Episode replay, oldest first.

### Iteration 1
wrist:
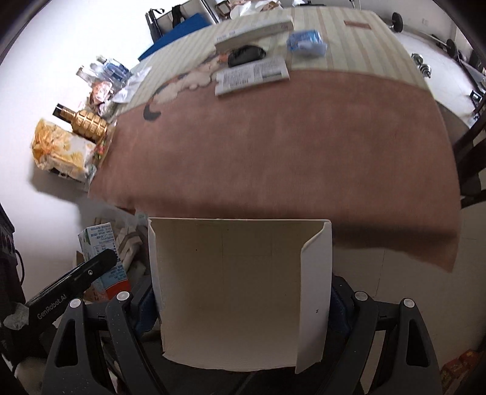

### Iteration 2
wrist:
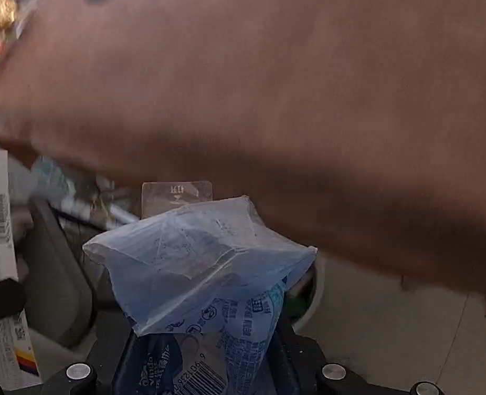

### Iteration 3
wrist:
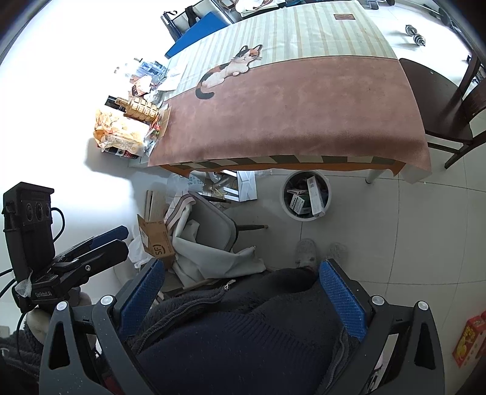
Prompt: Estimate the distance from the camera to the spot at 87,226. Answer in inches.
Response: 26.2

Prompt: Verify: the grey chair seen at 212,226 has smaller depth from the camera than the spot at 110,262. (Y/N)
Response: N

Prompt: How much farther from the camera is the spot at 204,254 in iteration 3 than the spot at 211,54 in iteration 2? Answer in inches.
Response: 20.6

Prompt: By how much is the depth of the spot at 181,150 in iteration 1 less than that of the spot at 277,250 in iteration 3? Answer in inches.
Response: 33.1

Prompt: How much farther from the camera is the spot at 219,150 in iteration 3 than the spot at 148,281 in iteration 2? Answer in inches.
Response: 17.7

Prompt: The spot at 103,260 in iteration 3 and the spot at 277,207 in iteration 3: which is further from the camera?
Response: spot at 277,207 in iteration 3

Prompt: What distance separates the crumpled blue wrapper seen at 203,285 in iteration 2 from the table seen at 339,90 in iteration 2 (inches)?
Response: 7.5

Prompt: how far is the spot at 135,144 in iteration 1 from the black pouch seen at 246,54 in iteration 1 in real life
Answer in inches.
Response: 13.6

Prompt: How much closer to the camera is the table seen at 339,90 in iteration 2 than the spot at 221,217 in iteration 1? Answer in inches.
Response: 2.8

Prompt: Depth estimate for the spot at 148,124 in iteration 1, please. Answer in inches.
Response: 16.0

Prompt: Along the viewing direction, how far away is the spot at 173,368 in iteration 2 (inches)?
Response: 3.7

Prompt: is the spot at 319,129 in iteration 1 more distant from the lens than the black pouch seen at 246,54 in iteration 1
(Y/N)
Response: N

